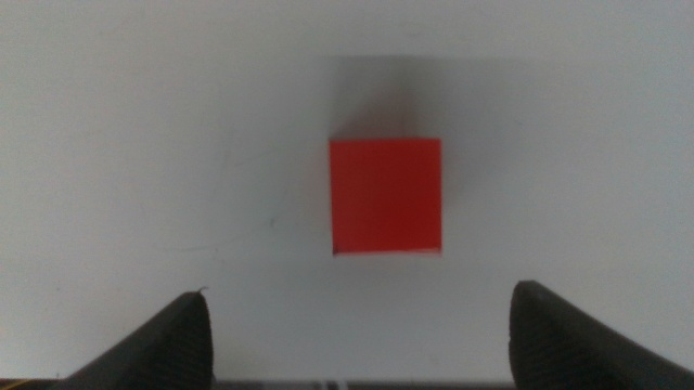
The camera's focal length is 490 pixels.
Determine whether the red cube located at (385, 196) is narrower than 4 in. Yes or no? Yes
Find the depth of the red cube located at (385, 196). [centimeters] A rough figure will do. The camera is 20 cm from the red cube located at (385, 196).
